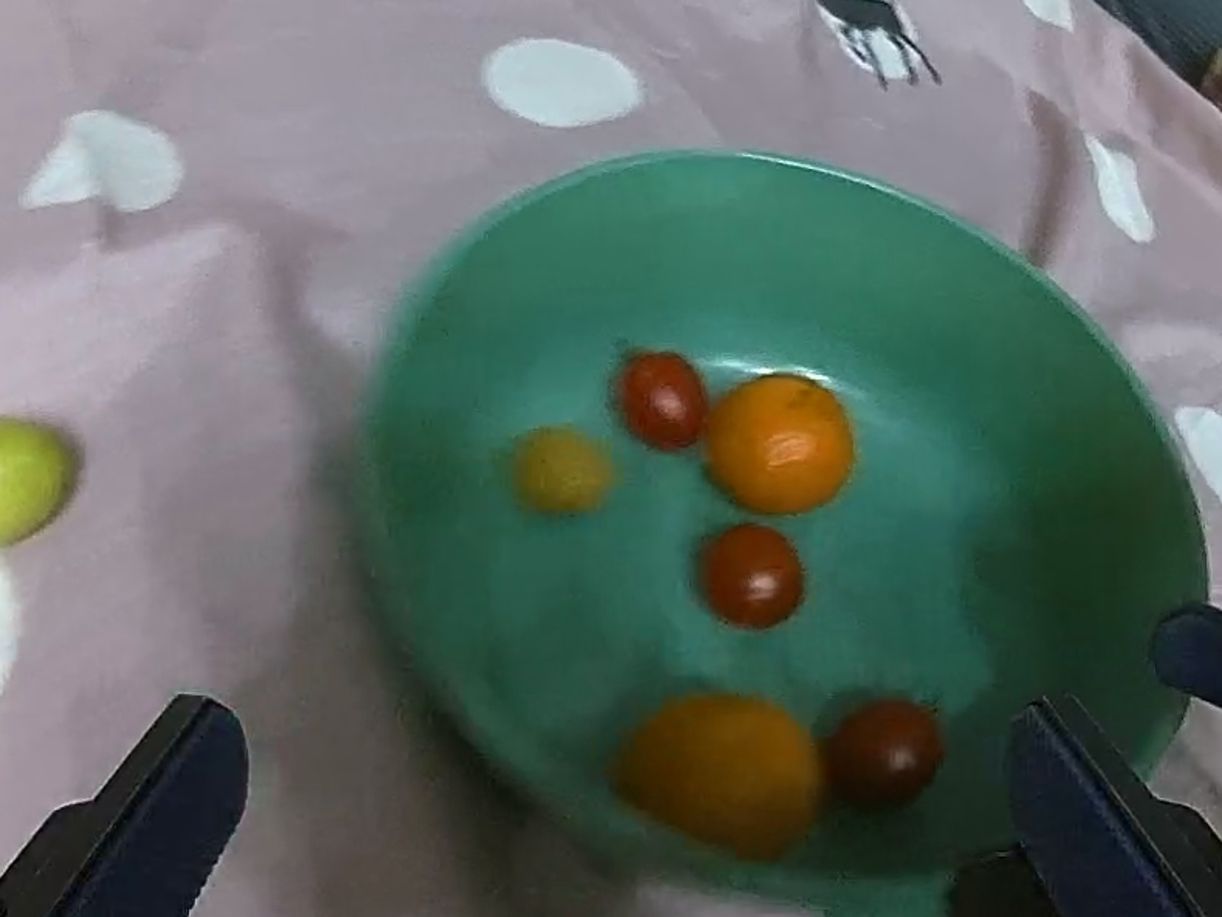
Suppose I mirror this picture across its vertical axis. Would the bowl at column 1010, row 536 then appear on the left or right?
left
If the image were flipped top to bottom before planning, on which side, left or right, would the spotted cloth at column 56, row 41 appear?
left
